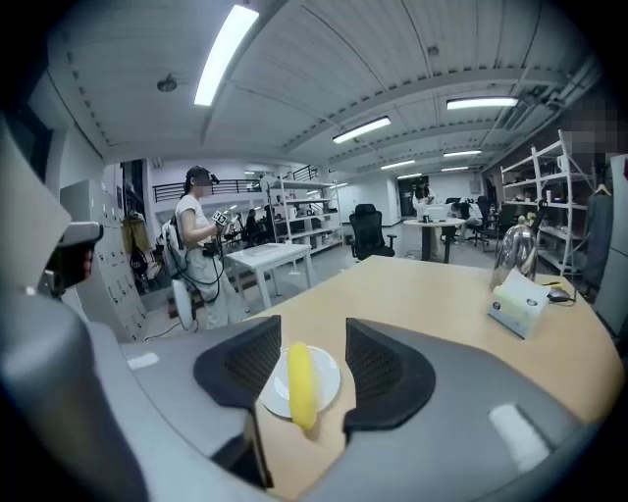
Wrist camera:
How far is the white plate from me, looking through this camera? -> Approx. 0.22m
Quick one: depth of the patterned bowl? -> No patterned bowl in view
